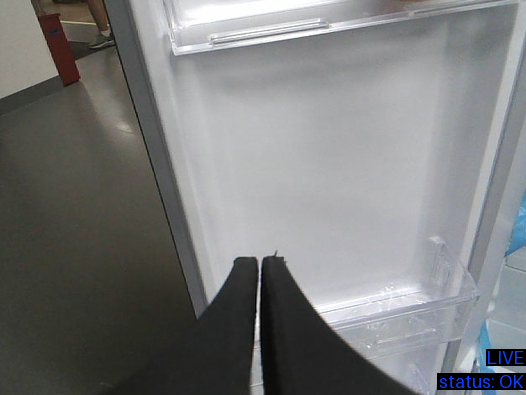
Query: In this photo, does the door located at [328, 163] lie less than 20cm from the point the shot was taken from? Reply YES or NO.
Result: NO
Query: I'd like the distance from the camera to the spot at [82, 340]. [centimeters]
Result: around 139.2cm
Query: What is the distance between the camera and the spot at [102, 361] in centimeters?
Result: around 131.4cm
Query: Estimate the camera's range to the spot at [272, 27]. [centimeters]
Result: around 27.8cm
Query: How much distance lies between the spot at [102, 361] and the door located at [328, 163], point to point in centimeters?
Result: around 118.2cm
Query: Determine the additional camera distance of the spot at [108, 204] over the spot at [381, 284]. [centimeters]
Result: around 149.3cm
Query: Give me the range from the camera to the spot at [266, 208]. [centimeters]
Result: around 44.1cm
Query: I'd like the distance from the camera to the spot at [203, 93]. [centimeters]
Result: around 34.2cm
